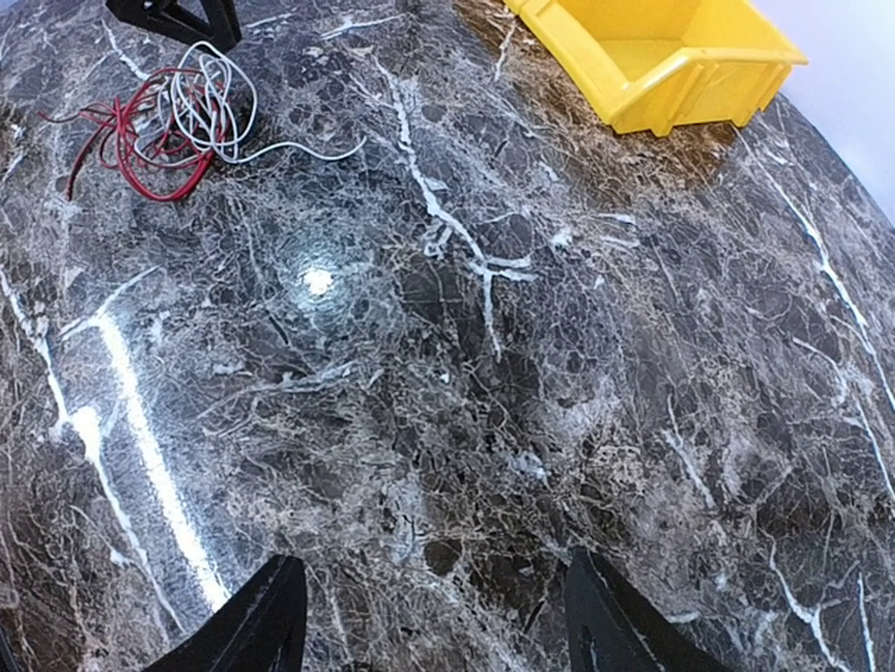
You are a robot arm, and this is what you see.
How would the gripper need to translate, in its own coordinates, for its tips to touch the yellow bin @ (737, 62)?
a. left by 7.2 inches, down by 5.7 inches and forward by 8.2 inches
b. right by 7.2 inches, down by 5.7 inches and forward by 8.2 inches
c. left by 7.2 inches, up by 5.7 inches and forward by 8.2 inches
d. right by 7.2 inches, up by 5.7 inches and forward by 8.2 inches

d.

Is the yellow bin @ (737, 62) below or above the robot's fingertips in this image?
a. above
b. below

a.

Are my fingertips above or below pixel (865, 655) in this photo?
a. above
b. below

a.

